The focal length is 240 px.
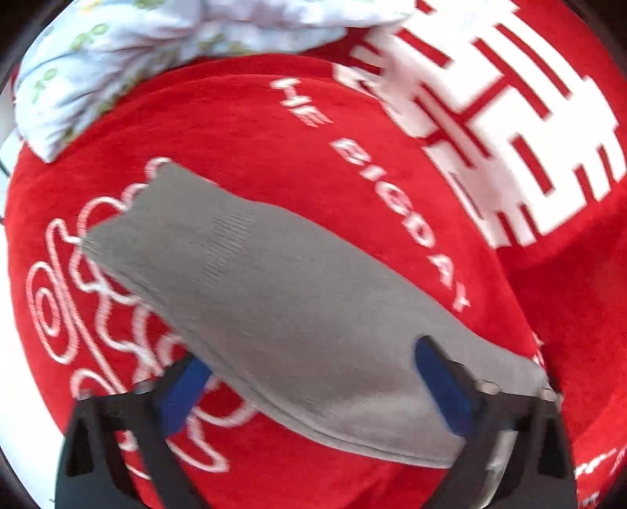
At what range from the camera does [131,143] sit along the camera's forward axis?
10.9cm

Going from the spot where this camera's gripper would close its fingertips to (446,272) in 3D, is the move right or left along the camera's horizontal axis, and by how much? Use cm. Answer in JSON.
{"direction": "right", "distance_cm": 11.4}

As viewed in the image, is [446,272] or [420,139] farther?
[420,139]

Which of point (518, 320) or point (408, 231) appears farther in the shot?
point (518, 320)

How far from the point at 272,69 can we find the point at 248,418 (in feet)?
0.886

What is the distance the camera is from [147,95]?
4.55 inches

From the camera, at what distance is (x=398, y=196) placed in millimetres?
184

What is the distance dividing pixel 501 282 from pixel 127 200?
0.349 metres

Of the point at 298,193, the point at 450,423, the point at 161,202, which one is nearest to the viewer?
the point at 450,423

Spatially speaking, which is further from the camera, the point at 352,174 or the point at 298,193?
the point at 352,174

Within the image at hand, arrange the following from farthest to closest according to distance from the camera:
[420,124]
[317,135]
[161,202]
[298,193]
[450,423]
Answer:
1. [420,124]
2. [317,135]
3. [298,193]
4. [161,202]
5. [450,423]

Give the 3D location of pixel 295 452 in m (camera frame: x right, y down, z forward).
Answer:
(-0.011, 0.100, 0.103)

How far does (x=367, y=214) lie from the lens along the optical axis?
16.3 centimetres

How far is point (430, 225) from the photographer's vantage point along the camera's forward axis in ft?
0.633

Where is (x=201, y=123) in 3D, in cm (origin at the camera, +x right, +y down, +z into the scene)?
(-7.8, -9.9, 13.1)

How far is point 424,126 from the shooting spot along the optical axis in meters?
0.225

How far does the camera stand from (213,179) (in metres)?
0.125

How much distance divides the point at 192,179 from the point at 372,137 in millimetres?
162

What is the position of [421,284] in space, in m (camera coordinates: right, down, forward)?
(0.079, 0.013, 0.169)

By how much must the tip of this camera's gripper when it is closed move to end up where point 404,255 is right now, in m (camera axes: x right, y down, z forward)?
(0.065, -0.044, 0.037)

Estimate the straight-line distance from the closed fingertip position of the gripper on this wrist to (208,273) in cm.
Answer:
6.5

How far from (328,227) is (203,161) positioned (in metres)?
0.089

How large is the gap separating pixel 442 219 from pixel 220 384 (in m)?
0.222

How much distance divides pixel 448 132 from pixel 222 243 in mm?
249

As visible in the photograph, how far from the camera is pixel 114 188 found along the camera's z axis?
0.329ft

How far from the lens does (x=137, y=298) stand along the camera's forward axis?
3.72 inches

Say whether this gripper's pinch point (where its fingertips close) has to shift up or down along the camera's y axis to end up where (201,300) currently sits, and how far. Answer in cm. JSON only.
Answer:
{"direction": "up", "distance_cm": 2.0}
